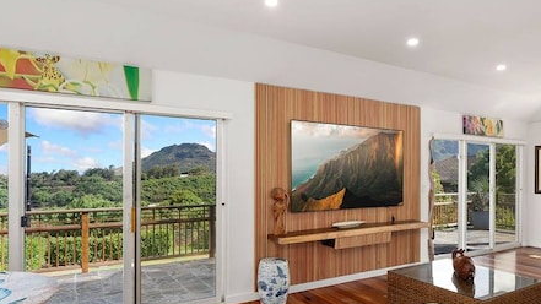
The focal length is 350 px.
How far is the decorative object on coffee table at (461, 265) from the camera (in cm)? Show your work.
Edge pixels: (460, 248), (466, 282)
Physical size ≈ 32.3 cm
Size in pixels = √((466 - 460)² + (282 - 248)²) = 35 px
Distance = focal length · physical size / size in pixels = 350 · 32.3 / 35 = 323.0 cm
